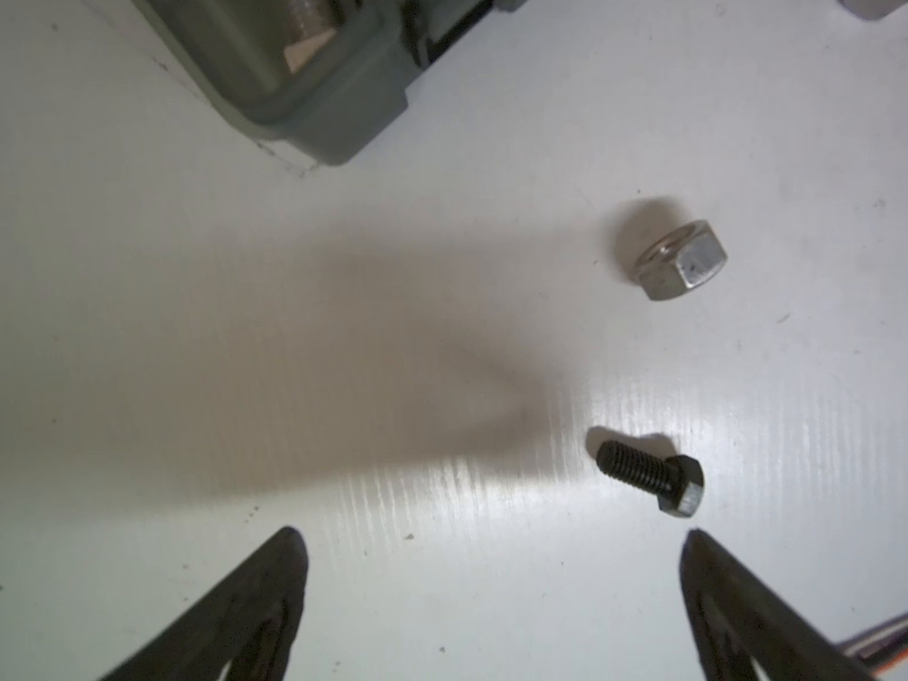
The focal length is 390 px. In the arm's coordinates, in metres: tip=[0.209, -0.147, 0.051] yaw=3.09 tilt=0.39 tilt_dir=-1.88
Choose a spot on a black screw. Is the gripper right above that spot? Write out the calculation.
Black screw: at (651, 476)
Going straight down, the gripper lands at: (483, 475)
Error right in the picture ≈ 0.052 m
Error up in the picture ≈ 0.004 m
Picture right, in the arm's axes = (cos(yaw), sin(yaw)) = (cos(3.09), sin(3.09)) = (-0.999, 0.052)
Picture up, in the arm's axes = (-sin(yaw), cos(yaw)) = (-0.052, -0.999)
Move = error right × picture right + error up × picture up = 0.052 × (-0.999, 0.052) + 0.004 × (-0.052, -0.999) = (-0.052, -0.001) m
New position = tip + move = (0.209, -0.147) + (-0.052, -0.001) = (0.157, -0.148) m
Distance to move = √((-0.052)² + (-0.001)²) = 0.052 m
Lined up (within 0.02 m)? 0.052 ≥ 0.02, so no
